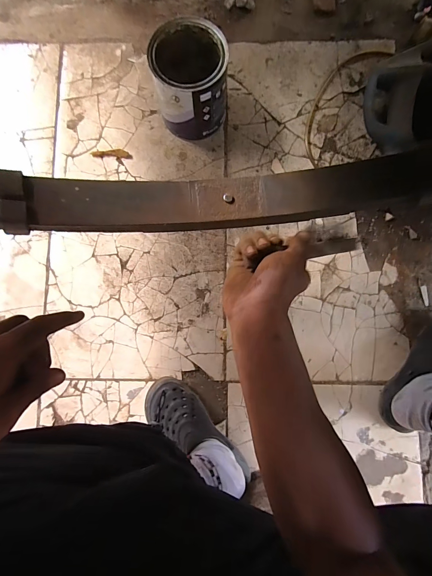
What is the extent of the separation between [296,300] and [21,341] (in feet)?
1.745

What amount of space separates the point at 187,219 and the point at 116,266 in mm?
312

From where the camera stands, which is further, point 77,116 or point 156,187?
point 77,116

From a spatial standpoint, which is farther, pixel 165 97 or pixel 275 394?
pixel 165 97

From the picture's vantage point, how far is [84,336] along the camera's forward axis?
0.634 m

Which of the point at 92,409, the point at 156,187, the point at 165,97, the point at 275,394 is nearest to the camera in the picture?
the point at 275,394

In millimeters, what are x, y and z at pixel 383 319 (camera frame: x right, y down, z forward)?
(364, 69, 630)

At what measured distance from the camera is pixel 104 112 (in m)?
0.663

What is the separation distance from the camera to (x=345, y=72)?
65.5 cm

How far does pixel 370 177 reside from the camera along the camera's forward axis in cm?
39.1

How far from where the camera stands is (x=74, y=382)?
0.622 m

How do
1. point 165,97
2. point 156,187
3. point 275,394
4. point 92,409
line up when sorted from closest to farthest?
point 275,394 < point 156,187 < point 165,97 < point 92,409

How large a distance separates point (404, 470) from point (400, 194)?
0.548 metres

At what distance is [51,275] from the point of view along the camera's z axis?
0.644 meters

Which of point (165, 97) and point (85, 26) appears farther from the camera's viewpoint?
point (85, 26)

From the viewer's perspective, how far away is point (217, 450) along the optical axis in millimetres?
513

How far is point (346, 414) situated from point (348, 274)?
11.65 inches

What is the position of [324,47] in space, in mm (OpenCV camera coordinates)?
(248, -547, 660)

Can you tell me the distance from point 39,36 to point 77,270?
541 millimetres

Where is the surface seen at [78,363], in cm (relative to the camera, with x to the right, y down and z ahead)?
(-29.7, 16.3, 62.7)

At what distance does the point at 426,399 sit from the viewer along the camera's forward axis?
501 millimetres

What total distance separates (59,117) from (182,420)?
71.2cm

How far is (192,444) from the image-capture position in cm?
52.8
